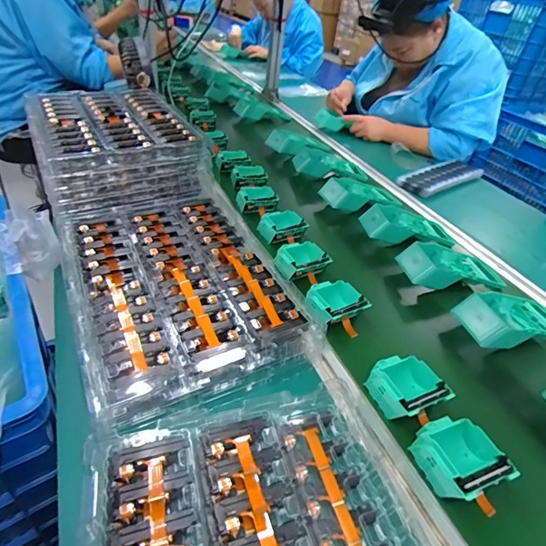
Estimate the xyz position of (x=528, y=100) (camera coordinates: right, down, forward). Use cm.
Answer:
(122.0, -82.3, 182.9)

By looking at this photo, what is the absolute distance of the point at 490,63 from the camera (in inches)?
44.56

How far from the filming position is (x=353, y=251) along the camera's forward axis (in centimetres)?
72.8

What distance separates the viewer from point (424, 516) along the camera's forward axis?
374 millimetres

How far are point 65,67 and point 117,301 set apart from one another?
3.735ft

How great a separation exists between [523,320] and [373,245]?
277 mm

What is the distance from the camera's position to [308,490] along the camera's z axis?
1.201ft

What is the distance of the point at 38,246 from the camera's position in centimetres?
61.3

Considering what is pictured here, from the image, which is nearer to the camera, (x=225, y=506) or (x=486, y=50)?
(x=225, y=506)

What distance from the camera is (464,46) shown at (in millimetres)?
1131

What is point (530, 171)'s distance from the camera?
166.2 centimetres

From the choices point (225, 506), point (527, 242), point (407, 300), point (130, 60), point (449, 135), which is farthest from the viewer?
point (449, 135)

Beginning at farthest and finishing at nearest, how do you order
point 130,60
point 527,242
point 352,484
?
point 527,242, point 130,60, point 352,484

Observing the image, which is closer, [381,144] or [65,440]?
[65,440]

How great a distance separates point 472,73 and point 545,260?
62.0 cm

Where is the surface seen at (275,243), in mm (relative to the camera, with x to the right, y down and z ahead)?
(5, -56, 718)

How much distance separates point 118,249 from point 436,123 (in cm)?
103.8

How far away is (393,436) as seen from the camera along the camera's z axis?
1.471 ft

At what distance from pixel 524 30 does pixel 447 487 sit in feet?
6.757

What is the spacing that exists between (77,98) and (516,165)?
5.784 ft

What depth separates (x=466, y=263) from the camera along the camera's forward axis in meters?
0.713

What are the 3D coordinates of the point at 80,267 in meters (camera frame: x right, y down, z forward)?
(-0.265, -0.007, 0.527)

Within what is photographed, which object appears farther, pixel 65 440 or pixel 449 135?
pixel 449 135
